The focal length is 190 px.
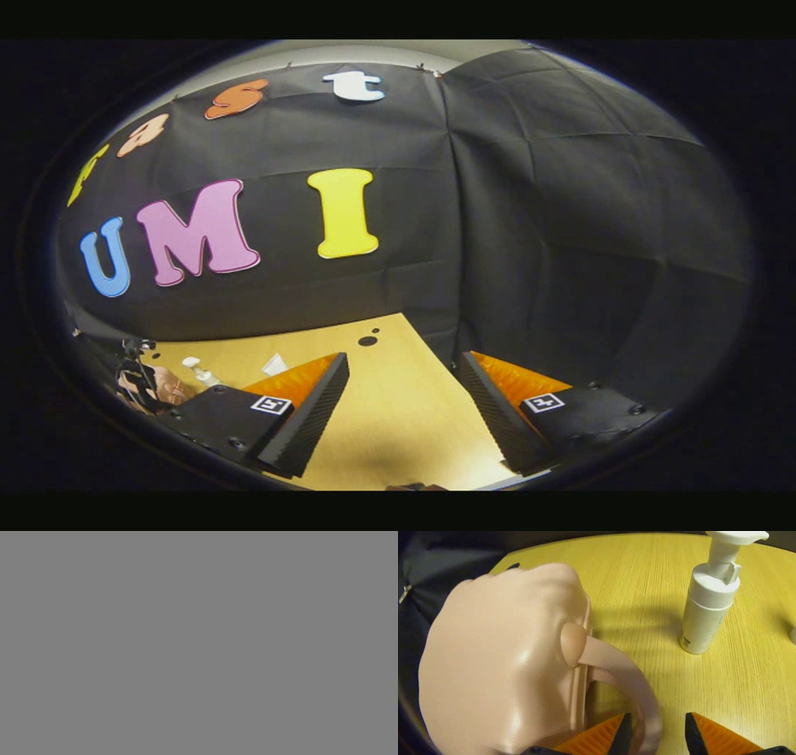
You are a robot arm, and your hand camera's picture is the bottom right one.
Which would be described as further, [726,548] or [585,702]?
[585,702]

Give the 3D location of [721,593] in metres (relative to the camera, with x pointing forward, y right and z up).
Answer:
(0.113, 0.093, 0.044)

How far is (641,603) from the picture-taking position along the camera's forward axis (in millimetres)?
276

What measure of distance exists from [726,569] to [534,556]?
511 millimetres

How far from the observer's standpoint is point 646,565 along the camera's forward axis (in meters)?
0.319

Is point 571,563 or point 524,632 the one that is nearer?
point 524,632

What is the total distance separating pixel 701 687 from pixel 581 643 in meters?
0.152

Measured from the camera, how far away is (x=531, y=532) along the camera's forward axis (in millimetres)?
437

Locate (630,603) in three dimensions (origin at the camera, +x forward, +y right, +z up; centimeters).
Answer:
(28.2, 5.1, 7.0)

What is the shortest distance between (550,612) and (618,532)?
0.410 meters

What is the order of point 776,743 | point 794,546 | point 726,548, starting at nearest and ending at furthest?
point 726,548 < point 776,743 < point 794,546

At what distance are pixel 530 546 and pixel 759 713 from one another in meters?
0.729

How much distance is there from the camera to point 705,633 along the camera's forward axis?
166 millimetres

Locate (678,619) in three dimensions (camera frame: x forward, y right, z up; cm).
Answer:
(24.4, 11.6, 3.8)

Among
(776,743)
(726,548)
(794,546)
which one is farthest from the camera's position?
(794,546)

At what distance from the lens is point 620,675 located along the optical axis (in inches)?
6.11

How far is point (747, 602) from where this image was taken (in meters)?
0.222

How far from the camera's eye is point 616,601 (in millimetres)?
292

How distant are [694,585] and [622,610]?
154 mm

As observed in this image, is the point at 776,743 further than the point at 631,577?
No

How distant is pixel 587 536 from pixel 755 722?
23.11 inches

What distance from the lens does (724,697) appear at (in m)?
0.174

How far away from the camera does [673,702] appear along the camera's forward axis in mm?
193
